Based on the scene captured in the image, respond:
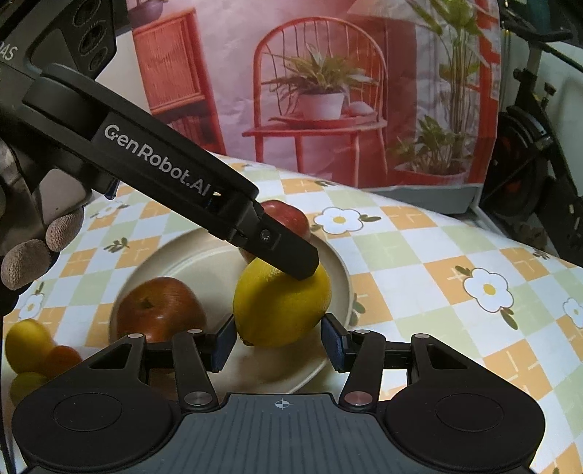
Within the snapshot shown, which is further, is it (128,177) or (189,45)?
(189,45)

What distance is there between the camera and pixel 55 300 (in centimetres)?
25.3

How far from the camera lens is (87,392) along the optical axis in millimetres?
49

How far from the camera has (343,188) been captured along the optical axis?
366mm

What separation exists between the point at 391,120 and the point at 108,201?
32.66 inches

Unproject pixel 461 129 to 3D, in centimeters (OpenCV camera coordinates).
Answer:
(65.9, -45.3, 74.3)

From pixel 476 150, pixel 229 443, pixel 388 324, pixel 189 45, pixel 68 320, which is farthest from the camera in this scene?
pixel 476 150

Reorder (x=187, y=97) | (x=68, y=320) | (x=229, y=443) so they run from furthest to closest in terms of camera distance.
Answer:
(x=187, y=97), (x=68, y=320), (x=229, y=443)

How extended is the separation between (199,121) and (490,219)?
3.908 ft

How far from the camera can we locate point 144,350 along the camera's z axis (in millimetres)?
79

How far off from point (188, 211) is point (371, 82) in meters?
0.846

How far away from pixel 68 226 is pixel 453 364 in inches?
6.25

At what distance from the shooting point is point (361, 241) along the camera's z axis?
0.884 ft

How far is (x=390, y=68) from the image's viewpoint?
635mm

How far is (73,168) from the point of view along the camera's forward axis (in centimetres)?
8.2

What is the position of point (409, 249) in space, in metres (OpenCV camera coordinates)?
(0.130, -0.006, 0.250)

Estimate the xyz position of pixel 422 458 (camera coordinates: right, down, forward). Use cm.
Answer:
(2.7, 3.8, 3.5)

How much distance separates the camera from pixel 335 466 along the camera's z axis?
0.120ft

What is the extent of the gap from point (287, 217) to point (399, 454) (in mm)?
184

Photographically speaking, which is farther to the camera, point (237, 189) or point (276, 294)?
point (276, 294)

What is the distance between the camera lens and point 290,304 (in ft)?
0.412

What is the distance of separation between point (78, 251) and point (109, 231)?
0.060 meters

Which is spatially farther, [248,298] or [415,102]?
[415,102]
